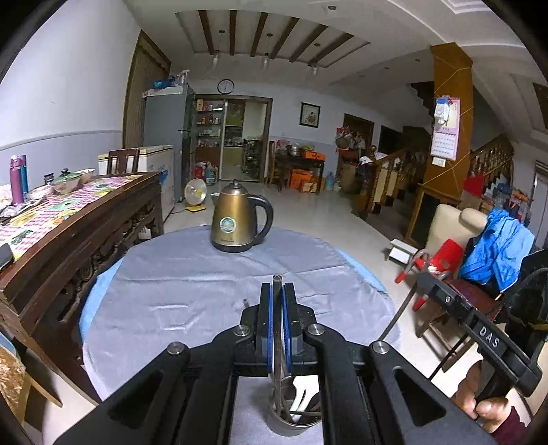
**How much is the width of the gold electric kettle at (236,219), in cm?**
20.5 cm wide.

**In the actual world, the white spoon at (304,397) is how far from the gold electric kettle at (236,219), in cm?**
I'd say 54.9 cm.

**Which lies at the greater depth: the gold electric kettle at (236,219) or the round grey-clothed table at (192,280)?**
The gold electric kettle.

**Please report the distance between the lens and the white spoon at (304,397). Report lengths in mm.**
Roughly 219 mm.

